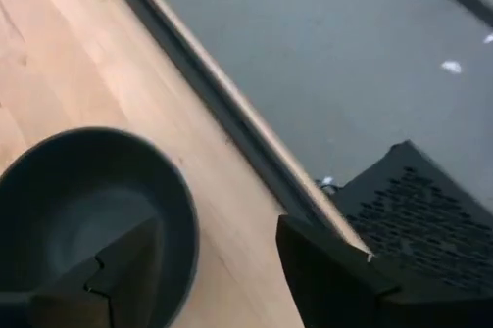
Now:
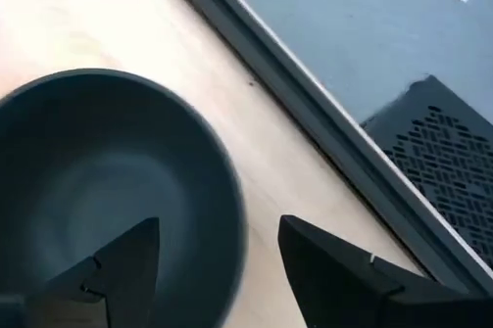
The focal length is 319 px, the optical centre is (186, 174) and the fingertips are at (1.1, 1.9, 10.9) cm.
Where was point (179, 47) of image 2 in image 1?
[174, 110]
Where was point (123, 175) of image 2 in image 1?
[120, 207]
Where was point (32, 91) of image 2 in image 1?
[53, 142]
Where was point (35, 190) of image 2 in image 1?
[52, 214]
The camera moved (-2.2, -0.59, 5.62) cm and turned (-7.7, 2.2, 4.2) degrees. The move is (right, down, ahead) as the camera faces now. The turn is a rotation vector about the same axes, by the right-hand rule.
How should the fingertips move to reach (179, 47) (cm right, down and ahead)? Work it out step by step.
In image 1: (174, 110)
Lens distortion: small
Corrected for the turn = (174, 110) rotated by (7.7, -2.2, -4.2) degrees = (155, 65)
Shift in x = 155 - 179 = -24 px
Pixels from centre = 155 - 186 = -31 px
Depth = (focal length * move right - pixels from centre * move ahead) / shift = (319 * (-2.2) - (-31) * 5.62) / (-24) = (-701.8 - (-174.22)) / (-24) = -527.58 / (-24) = 22.0 cm
Right of the camera = (x - centre x) * depth / focal length = (179 - 186) * 22.0 / 319 = -0.5 cm
Down from the camera = (y - centre y) * depth / focal length = (47 - 174) * 22.0 / 319 = -8.8 cm
Offset = (right, down, depth) - fingertips = (-0.5, -8.8, 22.0) - (1.1, 1.9, 10.9) = (-1.6, -10.7, 11.1) cm
Would closing now pinch that exact spot? no
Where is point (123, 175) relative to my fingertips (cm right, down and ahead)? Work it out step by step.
In image 1: (120, 207)
Lens distortion: small
Corrected for the turn = (120, 207) rotated by (7.7, -2.2, -4.2) degrees = (109, 169)
Shift in x = 109 - 123 = -14 px
Pixels from centre = 109 - 186 = -77 px
Depth = (focal length * move right - pixels from centre * move ahead) / shift = (319 * (-2.2) - (-77) * 5.62) / (-14) = (-701.8 - (-432.74)) / (-14) = -269.06 / (-14) = 19.2 cm
Right of the camera = (x - centre x) * depth / focal length = (123 - 186) * 19.2 / 319 = -3.8 cm
Down from the camera = (y - centre y) * depth / focal length = (175 - 174) * 19.2 / 319 = 0.1 cm
Offset = (right, down, depth) - fingertips = (-3.8, 0.1, 19.2) - (1.1, 1.9, 10.9) = (-4.9, -1.8, 8.3) cm
Would closing now pinch that exact spot? no
